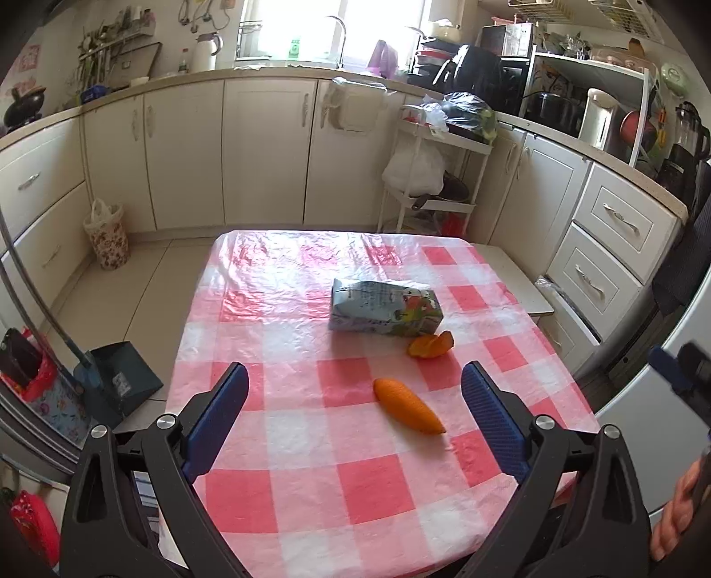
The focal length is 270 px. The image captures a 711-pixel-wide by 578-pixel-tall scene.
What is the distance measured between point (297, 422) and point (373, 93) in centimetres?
100.0

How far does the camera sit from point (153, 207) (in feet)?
3.161

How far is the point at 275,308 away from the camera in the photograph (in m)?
0.326

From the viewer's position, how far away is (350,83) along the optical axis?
756mm

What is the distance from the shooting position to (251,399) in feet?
0.747

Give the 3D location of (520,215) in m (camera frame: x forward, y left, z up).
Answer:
(0.879, -0.638, 0.280)

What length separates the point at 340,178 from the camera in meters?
1.101

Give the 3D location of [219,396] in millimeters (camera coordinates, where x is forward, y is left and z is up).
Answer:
(86, 49, -39)

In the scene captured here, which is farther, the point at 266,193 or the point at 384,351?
the point at 266,193

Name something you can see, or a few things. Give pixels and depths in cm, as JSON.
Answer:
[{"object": "longer peel", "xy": [409, 404], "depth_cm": 22.9}, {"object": "carton", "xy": [384, 308], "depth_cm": 29.5}, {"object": "table", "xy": [311, 489], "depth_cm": 17.3}]

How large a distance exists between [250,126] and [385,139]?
1.815 feet

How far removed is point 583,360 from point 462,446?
0.706m

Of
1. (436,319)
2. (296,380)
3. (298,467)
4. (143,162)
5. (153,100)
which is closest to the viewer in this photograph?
(298,467)

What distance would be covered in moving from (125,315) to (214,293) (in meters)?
0.775

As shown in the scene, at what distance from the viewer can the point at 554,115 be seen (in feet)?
2.497

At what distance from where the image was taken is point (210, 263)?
36.9 centimetres

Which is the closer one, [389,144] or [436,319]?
[436,319]

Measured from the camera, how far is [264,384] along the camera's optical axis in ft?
0.800
